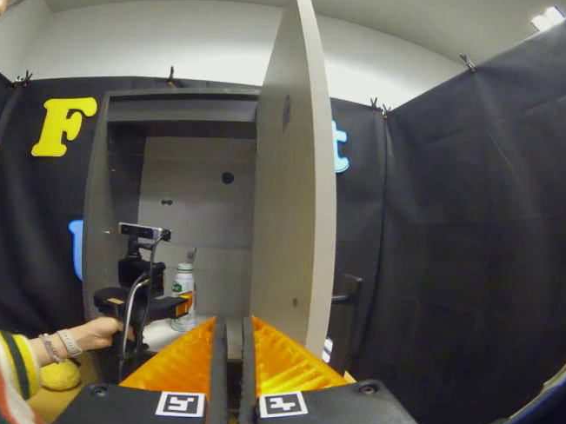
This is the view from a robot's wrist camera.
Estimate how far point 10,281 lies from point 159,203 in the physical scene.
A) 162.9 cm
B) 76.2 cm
B
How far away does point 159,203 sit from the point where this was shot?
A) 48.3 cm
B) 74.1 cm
B
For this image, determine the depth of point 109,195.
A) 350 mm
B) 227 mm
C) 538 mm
C
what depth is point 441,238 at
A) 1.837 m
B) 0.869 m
B
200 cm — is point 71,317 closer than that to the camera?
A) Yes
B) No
A
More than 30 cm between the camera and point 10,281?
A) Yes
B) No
A
